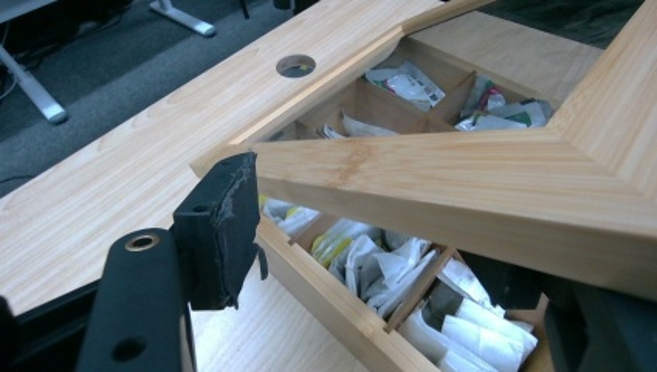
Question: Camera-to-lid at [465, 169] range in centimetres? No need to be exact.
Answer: 8

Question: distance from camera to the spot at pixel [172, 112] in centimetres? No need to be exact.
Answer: 38

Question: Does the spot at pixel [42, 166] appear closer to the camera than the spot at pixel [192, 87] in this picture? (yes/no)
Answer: no

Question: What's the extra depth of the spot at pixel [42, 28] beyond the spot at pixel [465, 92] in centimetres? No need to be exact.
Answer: 135

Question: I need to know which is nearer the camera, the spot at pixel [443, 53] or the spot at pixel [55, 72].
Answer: spot at pixel [443, 53]

